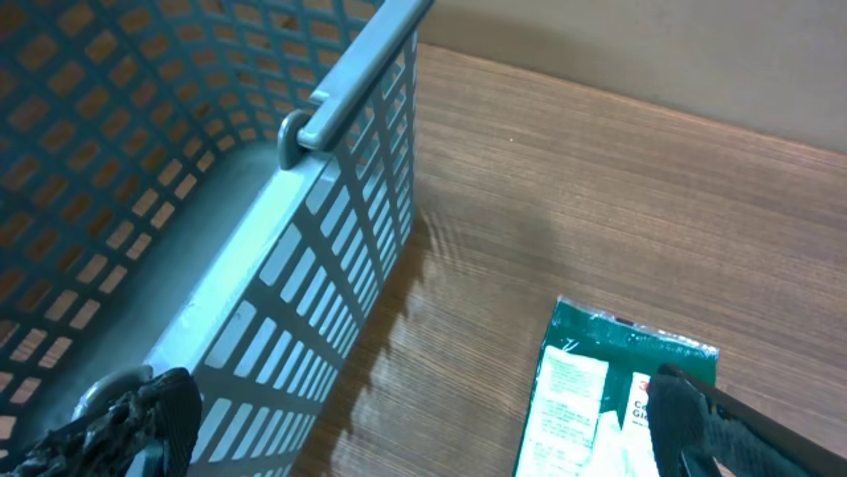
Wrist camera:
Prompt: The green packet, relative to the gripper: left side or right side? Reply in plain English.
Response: Right, no doubt.

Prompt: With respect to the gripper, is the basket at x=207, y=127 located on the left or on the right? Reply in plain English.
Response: Left for the basket.

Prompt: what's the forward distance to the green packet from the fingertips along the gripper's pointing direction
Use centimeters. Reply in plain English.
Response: The green packet: 21.0 centimetres.

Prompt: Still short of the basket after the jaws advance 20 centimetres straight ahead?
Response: Yes.

